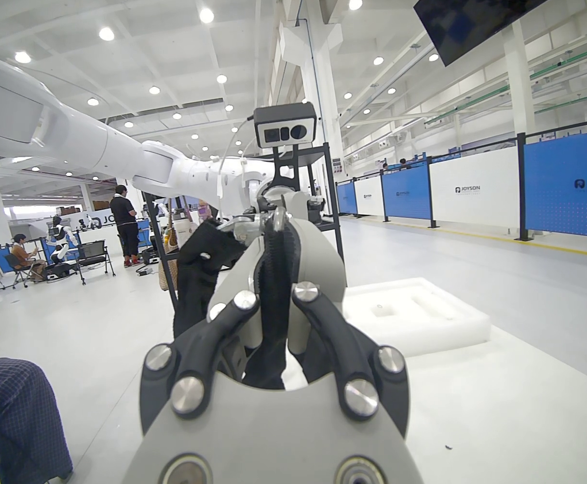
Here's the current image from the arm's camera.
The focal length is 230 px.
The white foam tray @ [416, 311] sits 18.2 in from the camera.
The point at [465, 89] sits 165.2 in from the camera.
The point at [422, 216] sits 154.1 in from the camera.
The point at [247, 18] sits 131.8 in from the camera.
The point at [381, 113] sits 221.4 in from the camera.
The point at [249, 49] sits 155.6 in from the camera.
